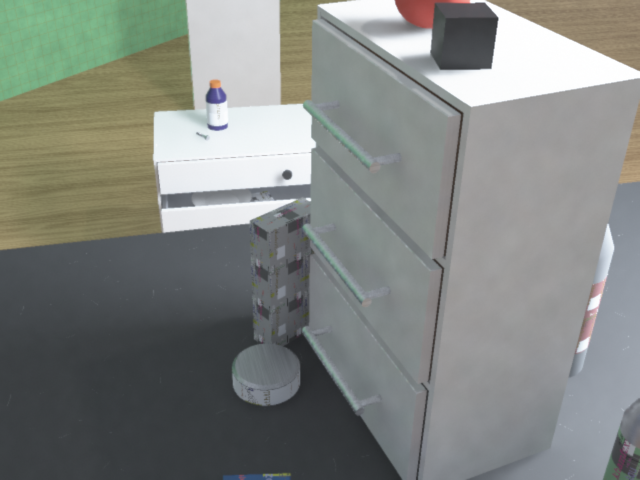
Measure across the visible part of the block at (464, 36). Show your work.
Actual size ~ 5.6 cm
Edge pixels: (432, 36), (496, 36)
Apparent size = 496 - 432 = 64 px
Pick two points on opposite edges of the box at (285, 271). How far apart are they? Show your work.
Actual size ~ 7.6 cm
Edge pixels: (252, 273), (309, 270)
Apparent size = sqrt((309 - 252)**2 + (273 - 270)**2) = 57 px
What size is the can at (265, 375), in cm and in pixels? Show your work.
Actual size ~ 8.3 cm
Edge pixels: (232, 375), (299, 375)
Apparent size = 299 - 232 = 67 px
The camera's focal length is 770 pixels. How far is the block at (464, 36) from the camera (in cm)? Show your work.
Distance = focal length * actual size / apparent size = 770 * 5.6 / 64 = 67.4 cm
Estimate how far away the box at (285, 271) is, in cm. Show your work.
Distance = focal length * actual size / apparent size = 770 * 7.6 / 57 = 102.7 cm
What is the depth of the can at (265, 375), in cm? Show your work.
Distance = focal length * actual size / apparent size = 770 * 8.3 / 67 = 95.4 cm
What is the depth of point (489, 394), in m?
0.794
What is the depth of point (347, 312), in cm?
89.1
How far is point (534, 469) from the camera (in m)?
0.871
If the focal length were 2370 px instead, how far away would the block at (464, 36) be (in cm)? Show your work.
Distance = focal length * actual size / apparent size = 2370 * 5.6 / 64 = 207.4 cm
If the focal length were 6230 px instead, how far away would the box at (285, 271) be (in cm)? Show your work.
Distance = focal length * actual size / apparent size = 6230 * 7.6 / 57 = 830.7 cm
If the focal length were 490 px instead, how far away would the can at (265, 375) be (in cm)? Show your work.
Distance = focal length * actual size / apparent size = 490 * 8.3 / 67 = 60.7 cm
